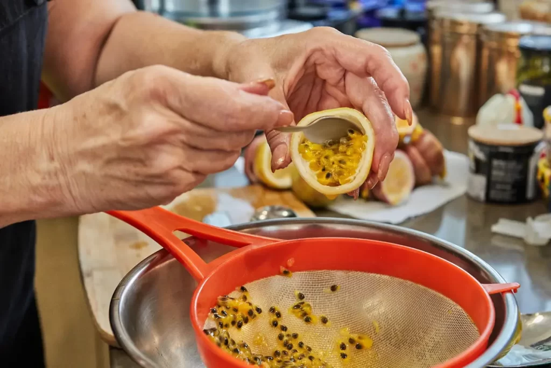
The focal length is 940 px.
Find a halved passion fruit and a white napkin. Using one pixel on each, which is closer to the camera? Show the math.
Halved passion fruit: at (335, 155), depth ≈ 81.3 cm
White napkin: at (416, 199), depth ≈ 108.5 cm
Comparison: 81.3 < 108.5
Closer: halved passion fruit
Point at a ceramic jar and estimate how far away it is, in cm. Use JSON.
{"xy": [403, 55], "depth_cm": 134.7}
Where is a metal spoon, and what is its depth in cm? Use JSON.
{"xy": [323, 129], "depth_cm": 80.5}
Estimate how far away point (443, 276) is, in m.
0.741
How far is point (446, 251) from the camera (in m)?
0.779
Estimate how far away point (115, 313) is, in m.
0.713
